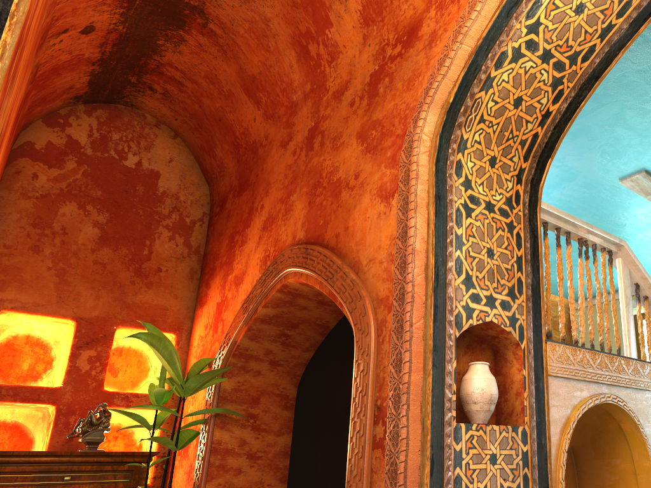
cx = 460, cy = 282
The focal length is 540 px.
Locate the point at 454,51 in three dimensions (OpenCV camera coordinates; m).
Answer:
(-0.03, -1.45, 3.39)

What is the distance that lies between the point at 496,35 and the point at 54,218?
515cm

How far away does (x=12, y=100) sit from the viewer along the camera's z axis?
3114mm

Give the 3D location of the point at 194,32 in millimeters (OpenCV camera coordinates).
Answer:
(-2661, -2507, 5426)

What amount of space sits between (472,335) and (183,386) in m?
3.11

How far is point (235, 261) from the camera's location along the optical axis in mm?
5808

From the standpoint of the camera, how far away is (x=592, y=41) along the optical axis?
3779 mm

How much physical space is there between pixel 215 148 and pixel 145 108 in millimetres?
993

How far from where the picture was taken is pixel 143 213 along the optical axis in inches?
251

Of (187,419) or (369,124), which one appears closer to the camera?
(369,124)

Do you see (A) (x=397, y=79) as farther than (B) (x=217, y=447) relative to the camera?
No

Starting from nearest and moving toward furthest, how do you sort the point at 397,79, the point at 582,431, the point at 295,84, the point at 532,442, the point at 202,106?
the point at 532,442 < the point at 397,79 < the point at 582,431 < the point at 295,84 < the point at 202,106

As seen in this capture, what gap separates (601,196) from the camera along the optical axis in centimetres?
714

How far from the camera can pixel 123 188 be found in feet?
20.7

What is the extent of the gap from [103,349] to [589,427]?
511cm

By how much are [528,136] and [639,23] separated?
1067 millimetres

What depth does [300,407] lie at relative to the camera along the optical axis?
18.7 feet

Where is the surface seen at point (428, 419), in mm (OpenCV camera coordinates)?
(-142, 760, 3020)

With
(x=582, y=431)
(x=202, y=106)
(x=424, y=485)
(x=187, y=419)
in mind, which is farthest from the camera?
(x=202, y=106)

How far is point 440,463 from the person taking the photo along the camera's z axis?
3008 mm

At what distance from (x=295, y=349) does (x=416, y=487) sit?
3.12 metres

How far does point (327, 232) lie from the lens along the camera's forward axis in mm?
4336

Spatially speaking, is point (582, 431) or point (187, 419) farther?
point (187, 419)
